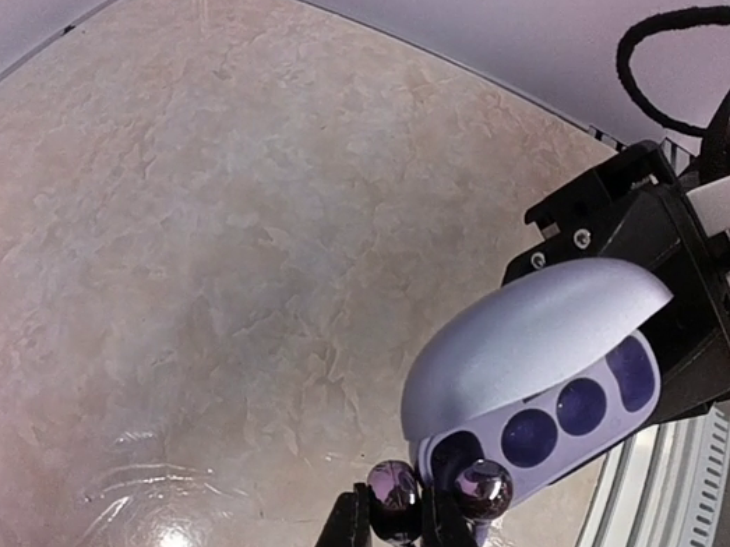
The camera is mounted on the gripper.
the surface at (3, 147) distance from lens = 38 cm.
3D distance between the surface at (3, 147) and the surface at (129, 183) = 16 cm.
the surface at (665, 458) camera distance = 32 cm.
